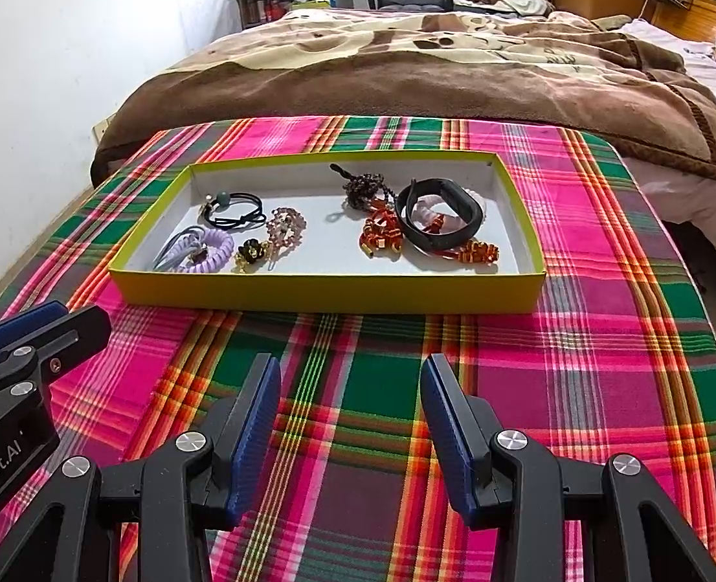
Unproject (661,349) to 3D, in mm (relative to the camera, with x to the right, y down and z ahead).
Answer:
(187, 39, 192)

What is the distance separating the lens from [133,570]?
12.8 centimetres

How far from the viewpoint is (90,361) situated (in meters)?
0.219

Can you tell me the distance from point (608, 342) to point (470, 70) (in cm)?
78.7

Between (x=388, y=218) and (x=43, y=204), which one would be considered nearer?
(x=388, y=218)

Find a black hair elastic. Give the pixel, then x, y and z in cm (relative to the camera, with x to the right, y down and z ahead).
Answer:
(234, 210), at (-10.6, -6.9, 32.6)

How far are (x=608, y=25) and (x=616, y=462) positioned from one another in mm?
2304

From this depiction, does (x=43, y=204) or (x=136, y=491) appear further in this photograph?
(x=43, y=204)

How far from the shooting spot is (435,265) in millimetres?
258

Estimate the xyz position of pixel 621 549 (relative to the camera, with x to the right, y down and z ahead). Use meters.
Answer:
(0.046, 0.046, 0.047)

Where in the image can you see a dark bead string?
(364, 187)

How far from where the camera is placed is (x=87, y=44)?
1.132 metres

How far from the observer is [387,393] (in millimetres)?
198

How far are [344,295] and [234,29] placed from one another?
8.992 ft

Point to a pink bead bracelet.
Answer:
[286,223]

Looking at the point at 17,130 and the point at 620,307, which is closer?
the point at 620,307

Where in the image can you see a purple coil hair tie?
(208,245)

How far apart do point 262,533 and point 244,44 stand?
3.852 feet

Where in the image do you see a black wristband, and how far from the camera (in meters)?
(438, 216), 0.265 meters

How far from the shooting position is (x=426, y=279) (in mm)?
209

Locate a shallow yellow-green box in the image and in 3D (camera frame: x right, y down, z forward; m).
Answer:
(325,294), at (-0.018, 0.002, 0.224)

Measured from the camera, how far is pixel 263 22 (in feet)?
7.304

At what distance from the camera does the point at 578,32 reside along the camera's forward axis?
1.019 meters
